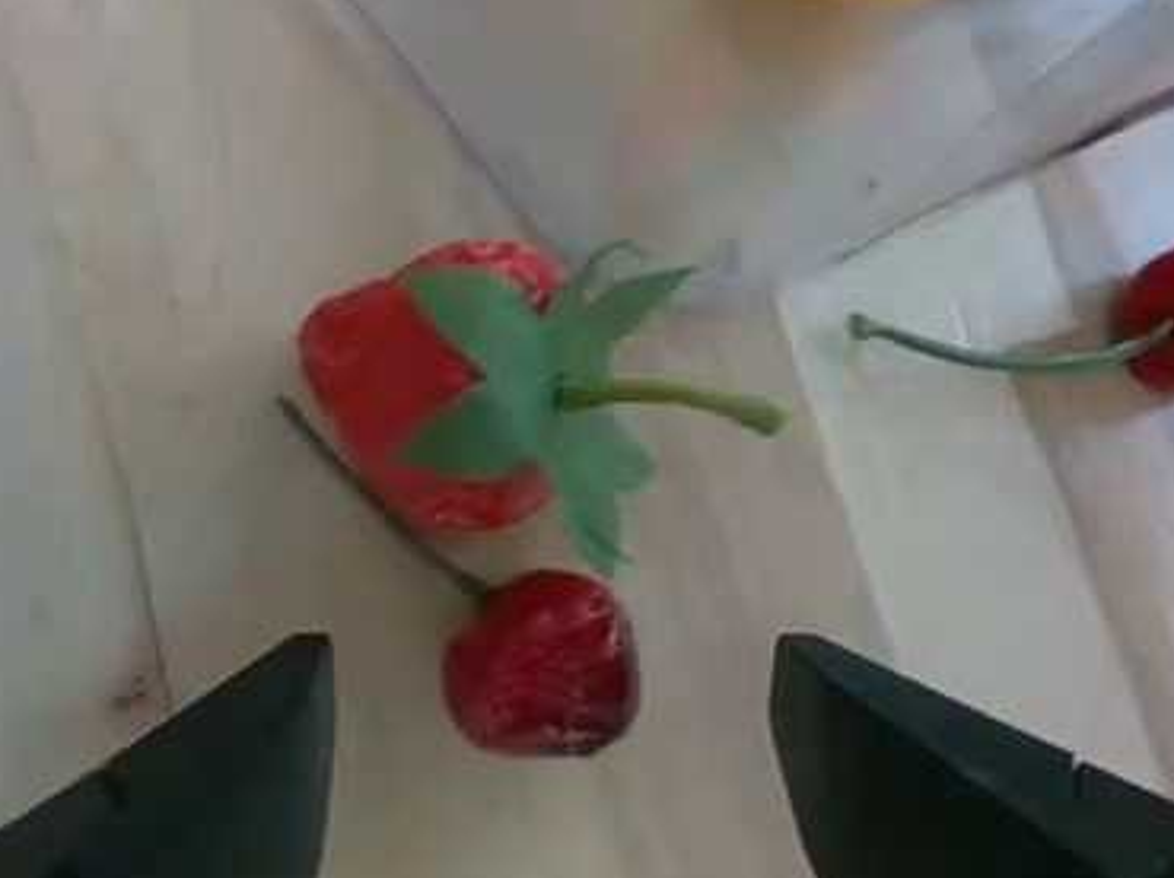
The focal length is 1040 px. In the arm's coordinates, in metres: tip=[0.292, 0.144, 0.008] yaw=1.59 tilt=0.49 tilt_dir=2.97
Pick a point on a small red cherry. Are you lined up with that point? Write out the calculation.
Small red cherry: at (542, 660)
Where the gripper would land: (577, 679)
Error right in the image ~ -0.004 m
Error up in the image ~ 0.002 m
Image right, in the arm's axes = (cos(yaw), sin(yaw)) = (cos(1.59), sin(1.59)) = (-0.019, 1.000)
Image up, in the arm's axes = (-sin(yaw), cos(yaw)) = (-1.000, -0.019)
Move = error right * image right + error up * image up = -0.004 * (-0.019, 1.000) + 0.002 * (-1.000, -0.019) = (-0.002, -0.004) m
Goal = tip + move = (0.292, 0.144) + (-0.002, -0.004) = (0.290, 0.140) m
Length of the move = sqrt((-0.002)**2 + (-0.004)**2) = 0.004 m
Lined up (within 0.02 m)? 0.004 < 0.02, so yes
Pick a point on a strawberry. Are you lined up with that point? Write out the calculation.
Strawberry: at (440, 380)
Where the gripper would land: (577, 679)
Error right in the image ~ -0.015 m
Error up in the image ~ 0.029 m
Image right, in the arm's axes = (cos(yaw), sin(yaw)) = (cos(1.59), sin(1.59)) = (-0.019, 1.000)
Image up, in the arm's axes = (-sin(yaw), cos(yaw)) = (-1.000, -0.019)
Move = error right * image right + error up * image up = -0.015 * (-0.019, 1.000) + 0.029 * (-1.000, -0.019) = (-0.029, -0.016) m
Goal = tip + move = (0.292, 0.144) + (-0.029, -0.016) = (0.263, 0.128) m
Length of the move = sqrt((-0.029)**2 + (-0.016)**2) = 0.033 m
Lined up (within 0.02 m)? 0.033 >= 0.02, so no
